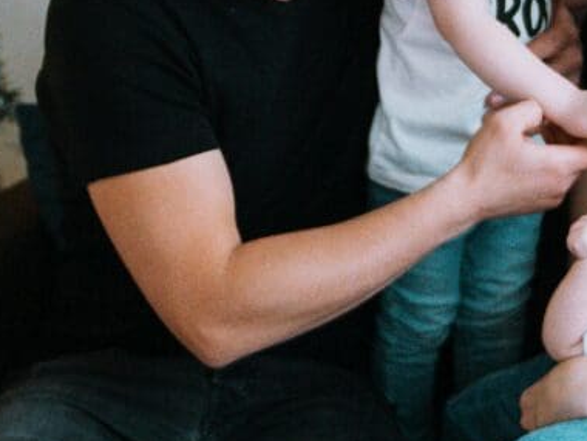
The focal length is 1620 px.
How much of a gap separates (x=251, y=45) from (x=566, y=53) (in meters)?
0.38

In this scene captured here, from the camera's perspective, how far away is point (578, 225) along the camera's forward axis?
5.41 feet

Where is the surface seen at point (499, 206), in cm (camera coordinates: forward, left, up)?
(170, -22, 1)

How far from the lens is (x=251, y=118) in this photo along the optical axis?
184 cm

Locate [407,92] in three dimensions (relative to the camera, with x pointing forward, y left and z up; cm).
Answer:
(188, -13, 15)

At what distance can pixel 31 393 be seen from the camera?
1.86 m

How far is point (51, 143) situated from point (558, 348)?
0.67m

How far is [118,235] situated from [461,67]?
1.45 ft

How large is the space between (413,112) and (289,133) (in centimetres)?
15

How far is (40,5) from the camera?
283cm

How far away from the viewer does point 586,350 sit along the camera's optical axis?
1.70 metres

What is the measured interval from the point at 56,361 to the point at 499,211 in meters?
0.57

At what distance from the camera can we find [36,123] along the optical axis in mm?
2064

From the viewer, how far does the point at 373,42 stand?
1.93 m

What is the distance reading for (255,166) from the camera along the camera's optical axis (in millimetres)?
1862

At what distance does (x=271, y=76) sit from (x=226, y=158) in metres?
0.11

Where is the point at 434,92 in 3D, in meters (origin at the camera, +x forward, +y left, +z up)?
(1.87, -0.16, 0.15)

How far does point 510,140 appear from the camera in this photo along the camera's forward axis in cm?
167
